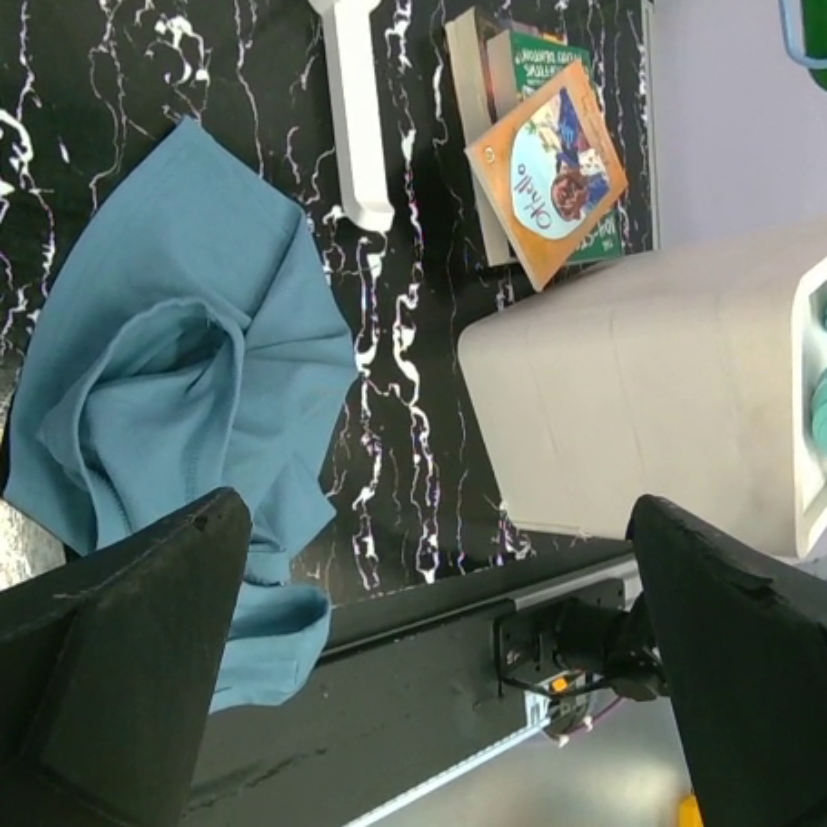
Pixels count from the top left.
Q1. Distance, please: fingertips to the white basket @ <658, 373>. Answer in centimeters. Number only.
A1. 36.5

